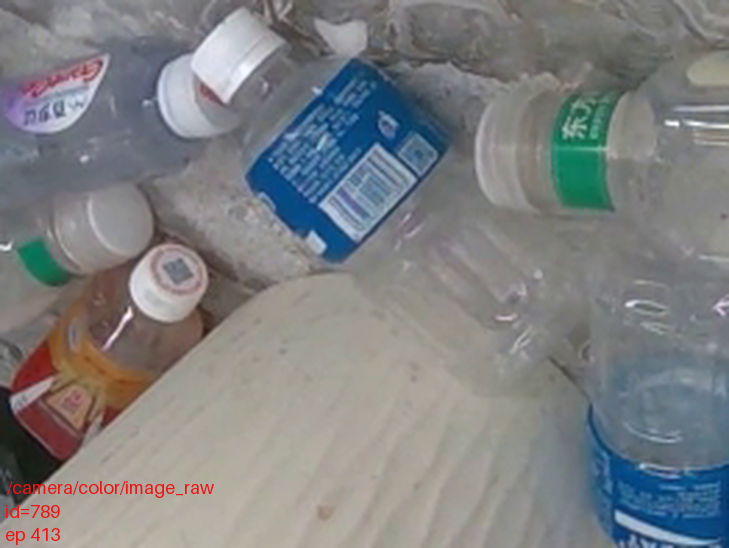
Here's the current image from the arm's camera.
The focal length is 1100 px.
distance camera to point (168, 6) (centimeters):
43
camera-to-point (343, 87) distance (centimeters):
36
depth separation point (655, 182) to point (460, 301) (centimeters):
5
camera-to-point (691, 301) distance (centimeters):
33
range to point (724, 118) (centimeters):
30
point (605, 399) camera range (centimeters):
37
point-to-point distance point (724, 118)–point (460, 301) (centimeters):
11
